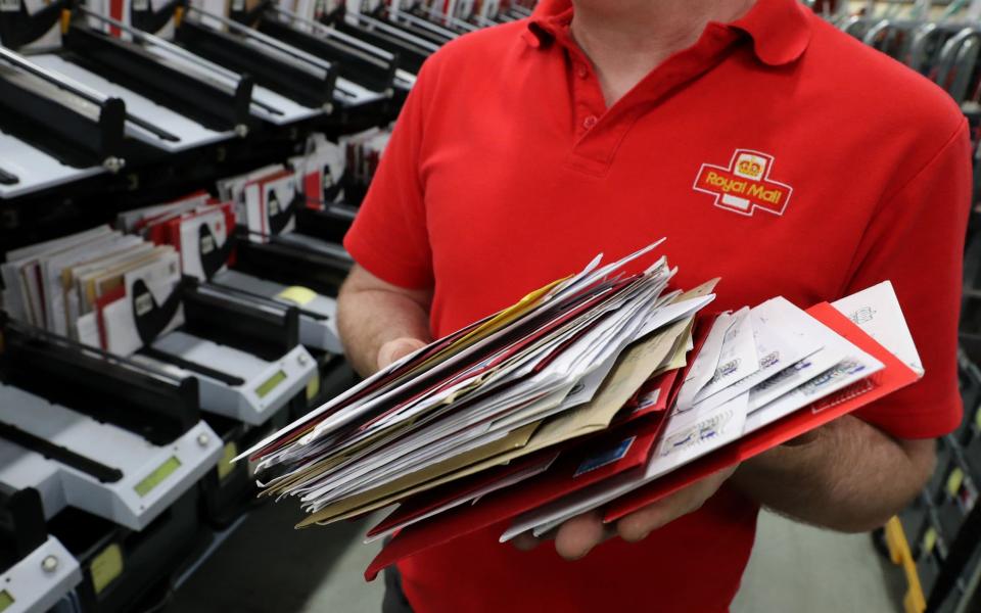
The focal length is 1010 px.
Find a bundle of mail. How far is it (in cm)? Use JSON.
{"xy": [580, 406], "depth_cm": 59.6}
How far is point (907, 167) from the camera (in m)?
0.766
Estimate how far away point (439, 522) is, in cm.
65.2
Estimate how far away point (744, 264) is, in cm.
79.2
